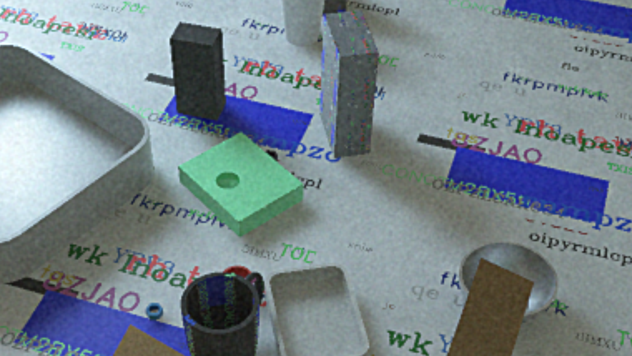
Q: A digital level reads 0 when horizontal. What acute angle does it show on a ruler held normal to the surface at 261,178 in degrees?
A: 90
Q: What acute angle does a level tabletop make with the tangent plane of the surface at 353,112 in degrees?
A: 90
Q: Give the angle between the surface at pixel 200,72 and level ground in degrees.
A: 90
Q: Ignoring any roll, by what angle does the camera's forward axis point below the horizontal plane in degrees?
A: 44
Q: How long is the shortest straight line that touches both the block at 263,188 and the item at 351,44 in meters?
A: 0.074
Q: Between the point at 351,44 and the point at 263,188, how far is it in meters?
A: 0.188
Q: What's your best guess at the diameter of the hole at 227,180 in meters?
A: 0.028
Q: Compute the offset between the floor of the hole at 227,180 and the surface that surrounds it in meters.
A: 0.010
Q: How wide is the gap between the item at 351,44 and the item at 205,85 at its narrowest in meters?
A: 0.121
